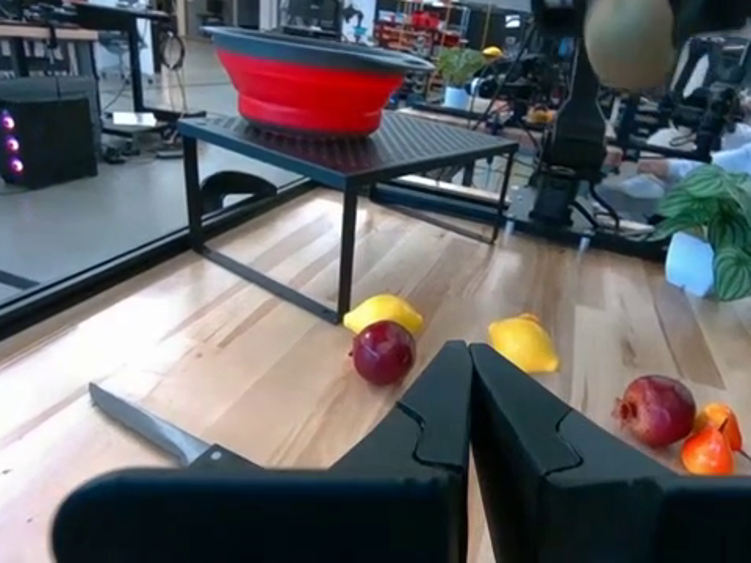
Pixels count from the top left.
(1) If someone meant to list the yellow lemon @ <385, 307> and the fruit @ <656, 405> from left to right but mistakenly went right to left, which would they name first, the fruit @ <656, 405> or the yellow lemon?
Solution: the fruit
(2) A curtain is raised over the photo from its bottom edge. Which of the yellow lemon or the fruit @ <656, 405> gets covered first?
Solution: the fruit
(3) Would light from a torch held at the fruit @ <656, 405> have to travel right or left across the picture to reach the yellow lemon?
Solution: left
